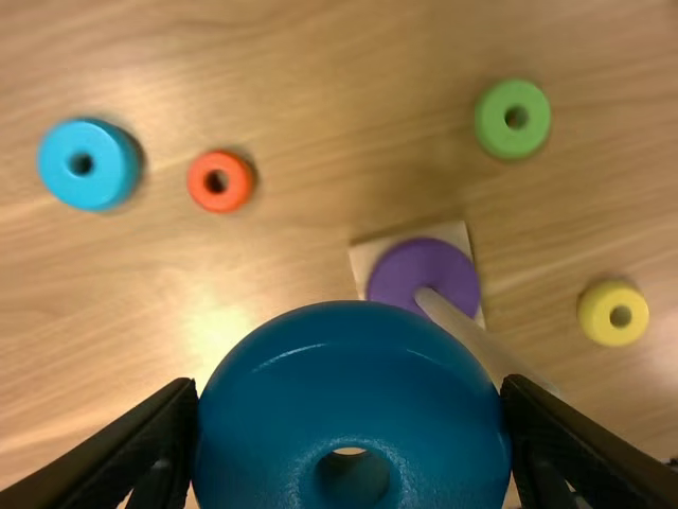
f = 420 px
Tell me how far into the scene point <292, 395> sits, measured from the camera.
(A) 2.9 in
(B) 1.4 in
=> A
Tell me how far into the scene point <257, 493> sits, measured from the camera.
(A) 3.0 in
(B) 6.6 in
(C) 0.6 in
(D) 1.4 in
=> A
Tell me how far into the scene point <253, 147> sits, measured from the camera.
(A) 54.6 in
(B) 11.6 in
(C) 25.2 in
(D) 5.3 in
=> B
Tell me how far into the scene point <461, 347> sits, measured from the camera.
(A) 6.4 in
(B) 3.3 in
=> B
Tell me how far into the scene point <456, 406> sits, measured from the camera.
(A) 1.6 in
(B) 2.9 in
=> B
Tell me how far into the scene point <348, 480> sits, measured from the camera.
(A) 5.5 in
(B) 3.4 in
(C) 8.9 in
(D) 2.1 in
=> B
